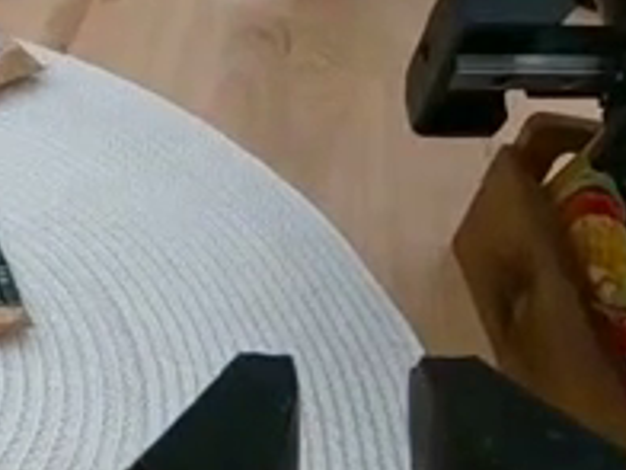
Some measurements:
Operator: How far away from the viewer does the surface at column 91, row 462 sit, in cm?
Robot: 27.2 centimetres
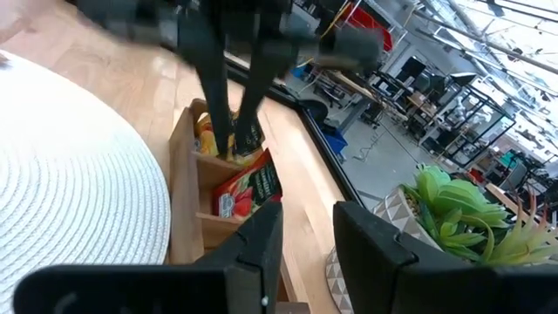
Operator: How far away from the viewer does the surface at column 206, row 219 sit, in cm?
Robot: 22.0 centimetres
